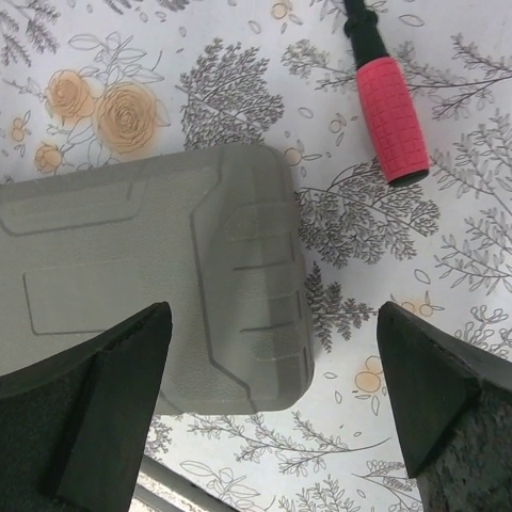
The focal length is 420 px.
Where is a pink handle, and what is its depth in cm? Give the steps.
Pixel: (390, 116)
Edge pixels: (372, 61), (409, 174)
Span in the image = √((409 - 372)² + (174 - 61)²) = 119 px
Actual span ≈ 5.2 cm
Depth = focal length · actual span / span in the image = 420 · 5.2 / 119 = 18.4 cm
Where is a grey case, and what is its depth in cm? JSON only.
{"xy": [42, 264], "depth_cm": 19.9}
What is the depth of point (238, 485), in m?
0.240
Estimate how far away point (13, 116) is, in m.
0.250
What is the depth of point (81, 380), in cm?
8.2
